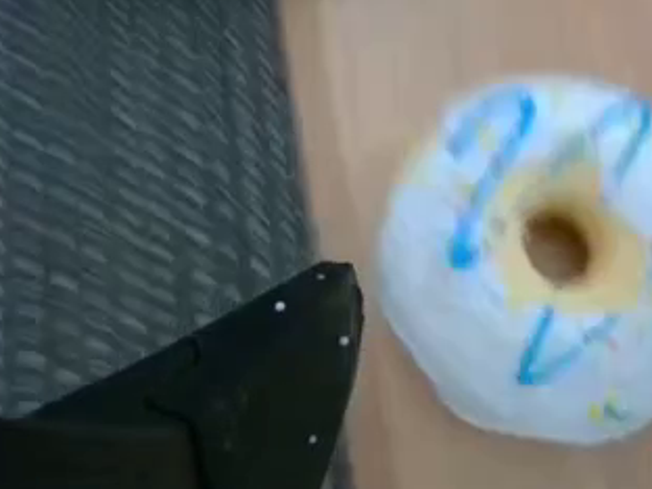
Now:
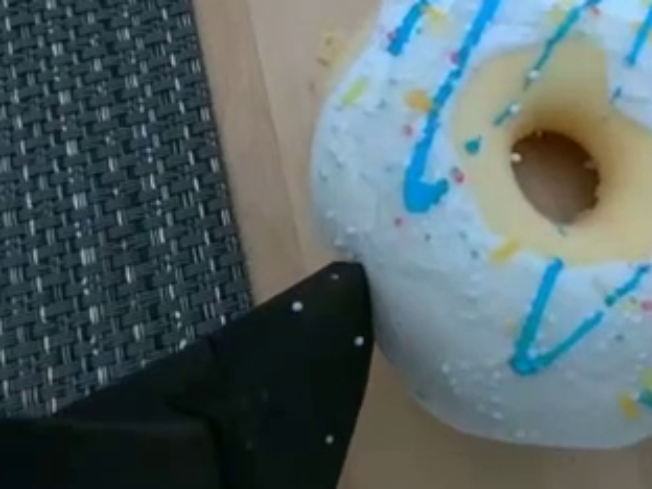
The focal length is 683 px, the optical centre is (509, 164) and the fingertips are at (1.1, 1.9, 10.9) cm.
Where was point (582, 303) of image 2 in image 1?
[568, 339]
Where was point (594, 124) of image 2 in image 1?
[588, 215]
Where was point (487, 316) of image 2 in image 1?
[501, 343]
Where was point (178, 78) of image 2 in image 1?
[280, 150]
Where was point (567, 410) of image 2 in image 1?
[552, 414]
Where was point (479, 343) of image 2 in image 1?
[494, 361]
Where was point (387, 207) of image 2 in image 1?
[435, 262]
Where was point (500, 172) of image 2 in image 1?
[516, 243]
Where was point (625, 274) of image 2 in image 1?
[600, 322]
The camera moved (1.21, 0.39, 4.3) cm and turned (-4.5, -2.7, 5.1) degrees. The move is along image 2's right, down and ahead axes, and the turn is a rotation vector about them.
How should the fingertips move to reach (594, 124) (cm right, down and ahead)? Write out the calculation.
Same point in image 1: (588, 215)
Lens distortion: small
Without the rotation = (588, 215) rotated by (4.5, 2.7, -5.1) degrees = (622, 153)
Parallax in y = 153 − 124 = 29 px
Pixels from centre = 153 − 164 = -11 px
Depth = (focal length × move down − pixels from centre × move ahead) ÷ parallax = (683 × 0.39 − (-11) × 4.3) ÷ 29 = (266.37 − (-47.3)) ÷ 29 = 313.67 ÷ 29 = 10.8 cm
Right of the camera = (x − centre x) × depth ÷ focal length = (594 − 509) × 10.8 ÷ 683 = 1.3 cm
Down from the camera = (y − centre y) × depth ÷ focal length = (124 − 164) × 10.8 ÷ 683 = -0.6 cm
Offset = (right, down, depth) − fingertips = (1.3, -0.6, 10.8) − (1.1, 1.9, 10.9) = (0.2, -2.5, -0.1) cm
Between the fingers? no
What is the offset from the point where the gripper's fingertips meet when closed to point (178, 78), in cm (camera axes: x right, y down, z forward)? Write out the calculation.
Same point in image 1: (280, 150)
Lens distortion: small
Without the rotation = (280, 150) rotated by (4.5, 2.7, -5.1) degrees = (312, 116)
Parallax in x = 312 − 178 = 134 px
Pixels from centre = 312 − 509 = -197 px
Depth = (focal length × move right − pixels from centre × move ahead) ÷ parallax = (683 × 1.21 − (-197) × 4.3) ÷ 134 = (826.43 − (-847.1)) ÷ 134 = 1673.53 ÷ 134 = 12.5 cm
Right of the camera = (x − centre x) × depth ÷ focal length = (178 − 509) × 12.5 ÷ 683 = -6.1 cm
Down from the camera = (y − centre y) × depth ÷ focal length = (78 − 164) × 12.5 ÷ 683 = -1.6 cm
Offset = (right, down, depth) − fingertips = (-6.1, -1.6, 12.5) − (1.1, 1.9, 10.9) = (-7.2, -3.5, 1.6) cm
Between the fingers? no
